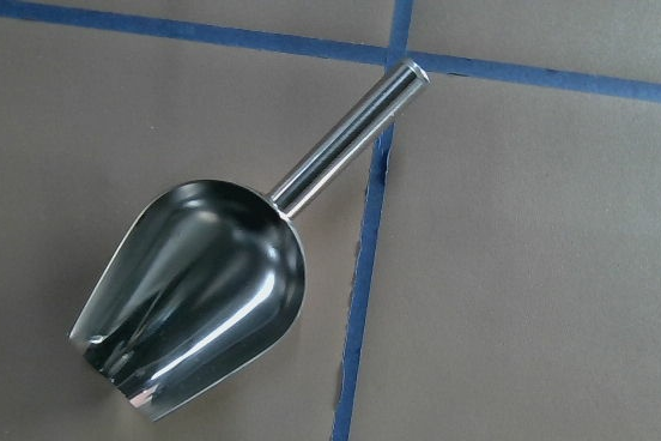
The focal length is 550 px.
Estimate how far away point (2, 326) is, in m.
0.33
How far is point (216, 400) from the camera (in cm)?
33.2
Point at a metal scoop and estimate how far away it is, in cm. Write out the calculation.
Position in the image: (199, 290)
Edges: (108, 378), (419, 67)
Size in the image = sqrt((419 - 108)^2 + (378 - 67)^2) = 440 px
Actual size ≈ 23.8 cm
Depth = focal length * actual size / size in the image = 550 * 23.8 / 440 = 29.8 cm
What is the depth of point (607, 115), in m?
0.32
